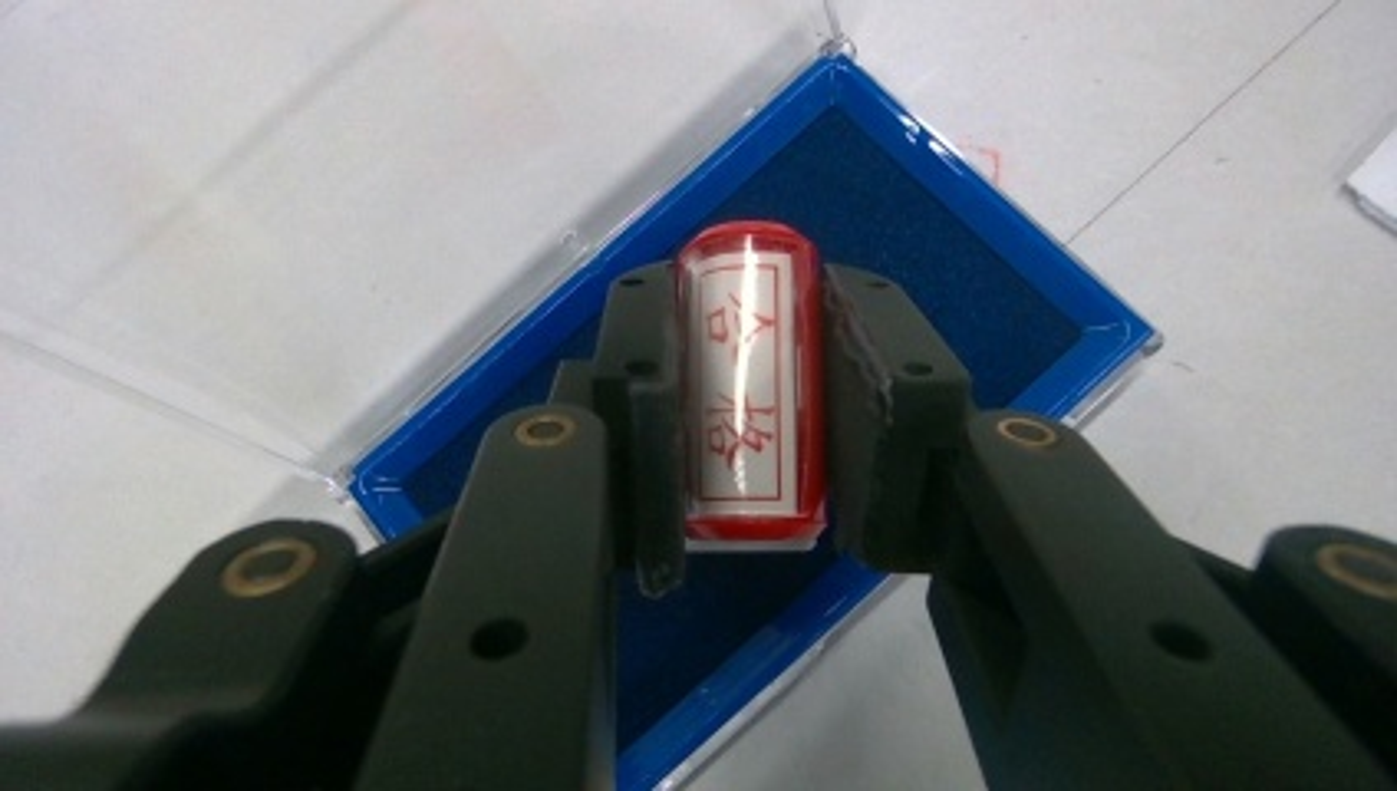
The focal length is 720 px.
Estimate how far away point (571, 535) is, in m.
0.064
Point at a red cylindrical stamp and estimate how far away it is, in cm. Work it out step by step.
Location: (749, 265)
Endpoints: (746, 222), (757, 548)
Span in the image = sqrt((757 - 746)^2 + (548 - 222)^2) = 326 px
Real span: about 4.8 cm
Depth = focal length * real span / span in the image = 720 * 4.8 / 326 = 10.6 cm
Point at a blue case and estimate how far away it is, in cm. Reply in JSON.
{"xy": [835, 169], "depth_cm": 14.2}
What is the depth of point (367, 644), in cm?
6.7
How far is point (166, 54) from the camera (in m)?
0.187
